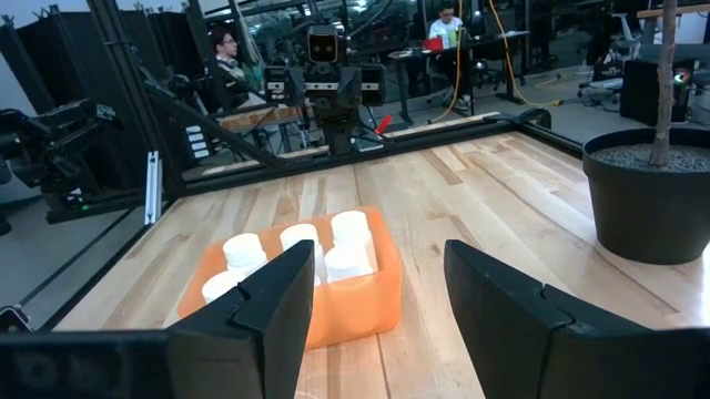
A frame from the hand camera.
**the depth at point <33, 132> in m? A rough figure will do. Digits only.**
0.7

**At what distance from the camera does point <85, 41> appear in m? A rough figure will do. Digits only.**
3.2

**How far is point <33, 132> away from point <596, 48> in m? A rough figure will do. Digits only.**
4.5

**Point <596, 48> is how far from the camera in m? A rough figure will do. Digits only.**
3.7

